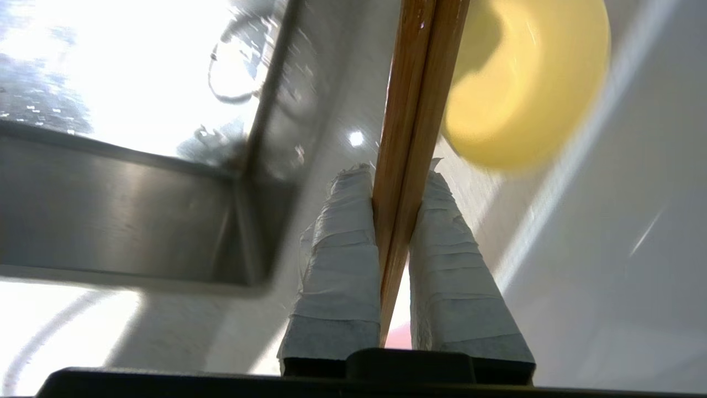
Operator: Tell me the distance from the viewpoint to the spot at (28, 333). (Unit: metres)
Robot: around 0.235m
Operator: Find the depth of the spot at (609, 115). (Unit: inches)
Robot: around 10.4in
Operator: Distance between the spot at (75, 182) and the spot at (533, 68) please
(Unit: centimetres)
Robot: around 40.7cm
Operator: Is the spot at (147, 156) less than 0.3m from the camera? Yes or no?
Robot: no
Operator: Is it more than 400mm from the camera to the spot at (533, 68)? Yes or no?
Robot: no
